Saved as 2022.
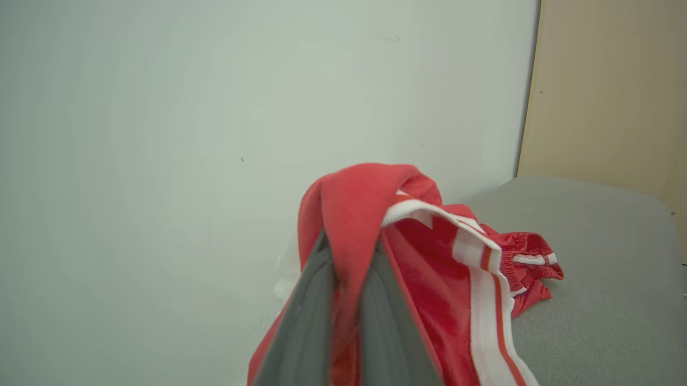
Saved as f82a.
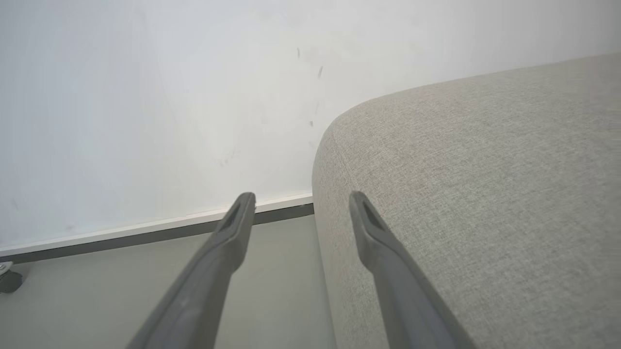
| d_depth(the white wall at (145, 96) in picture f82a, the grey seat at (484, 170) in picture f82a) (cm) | 27.0 |
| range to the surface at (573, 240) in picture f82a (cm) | 10.3 |
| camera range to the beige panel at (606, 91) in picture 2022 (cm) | 95.0 |
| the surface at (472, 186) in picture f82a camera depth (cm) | 14.5 |
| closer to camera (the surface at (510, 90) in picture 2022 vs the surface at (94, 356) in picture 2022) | surface at (94, 356) in picture 2022 |
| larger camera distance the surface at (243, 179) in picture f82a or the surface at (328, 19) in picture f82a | surface at (243, 179) in picture f82a |
